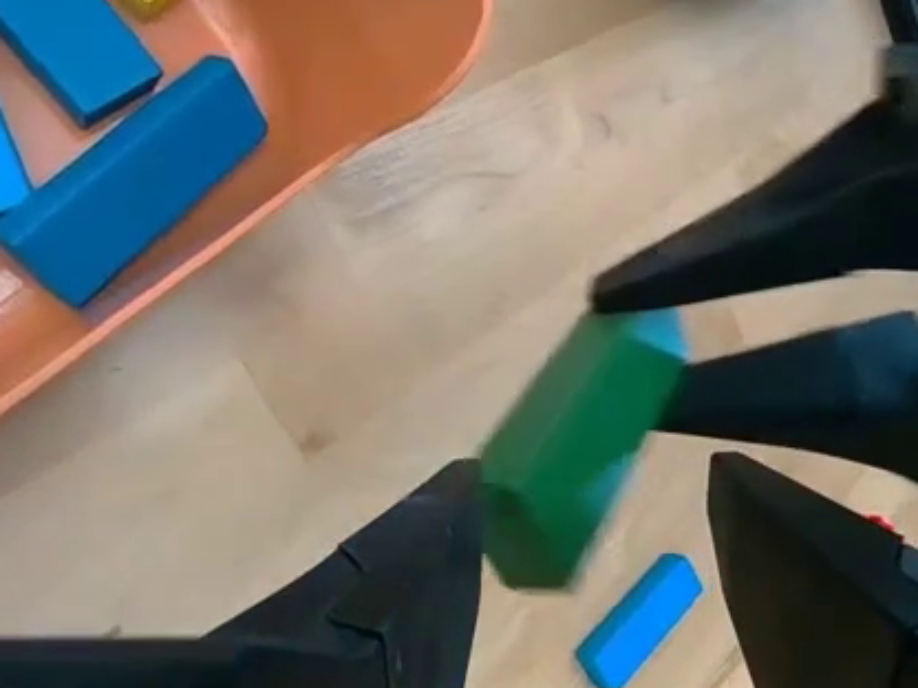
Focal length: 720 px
Euclidean the blue block at 135,181–the orange bin at 347,40 (centimeters) = 7.8
the blue block at 135,181 length (centimeters) = 8.9
the orange bin depth value (centimeters) = 22.1
